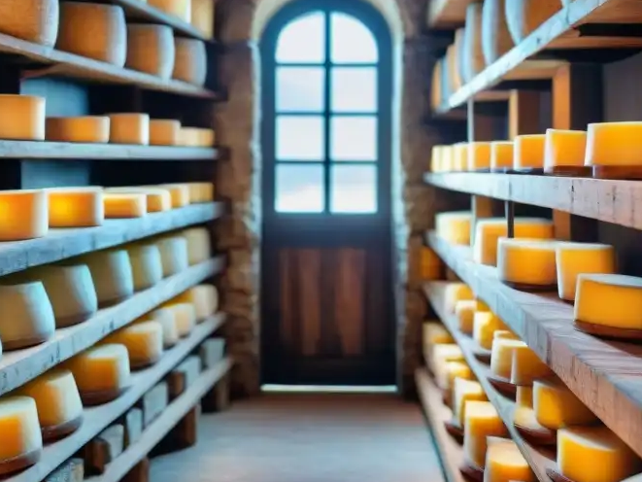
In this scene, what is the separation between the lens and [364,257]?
519 cm

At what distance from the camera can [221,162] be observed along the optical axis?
15.7ft

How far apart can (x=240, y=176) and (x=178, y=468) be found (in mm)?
1734

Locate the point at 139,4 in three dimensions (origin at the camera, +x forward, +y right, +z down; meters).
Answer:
(3.32, -0.73, -0.96)

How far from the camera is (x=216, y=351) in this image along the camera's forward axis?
456cm

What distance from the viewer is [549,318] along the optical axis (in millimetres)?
1898

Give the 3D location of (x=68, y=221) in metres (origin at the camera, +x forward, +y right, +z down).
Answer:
(2.78, -0.84, -0.07)

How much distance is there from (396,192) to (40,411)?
281 cm

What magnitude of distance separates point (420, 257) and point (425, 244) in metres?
0.08

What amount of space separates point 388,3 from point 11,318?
3153 mm

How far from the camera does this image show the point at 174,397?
385 cm

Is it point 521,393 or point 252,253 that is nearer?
point 521,393

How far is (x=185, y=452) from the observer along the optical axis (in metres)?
3.95

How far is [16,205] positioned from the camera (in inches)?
94.2

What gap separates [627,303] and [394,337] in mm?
3563

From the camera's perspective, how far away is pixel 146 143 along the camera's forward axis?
3.50 metres

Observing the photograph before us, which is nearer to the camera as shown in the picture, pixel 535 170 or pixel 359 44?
pixel 535 170

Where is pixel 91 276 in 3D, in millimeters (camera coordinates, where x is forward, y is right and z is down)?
(3018, -826, 126)

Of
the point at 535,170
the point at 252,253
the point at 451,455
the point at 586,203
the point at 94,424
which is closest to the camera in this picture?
the point at 586,203

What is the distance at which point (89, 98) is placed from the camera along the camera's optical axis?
3.90 meters

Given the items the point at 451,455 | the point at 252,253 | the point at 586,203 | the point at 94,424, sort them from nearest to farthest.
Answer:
the point at 586,203 < the point at 94,424 < the point at 451,455 < the point at 252,253

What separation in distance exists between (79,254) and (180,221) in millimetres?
1021

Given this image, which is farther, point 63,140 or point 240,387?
point 240,387
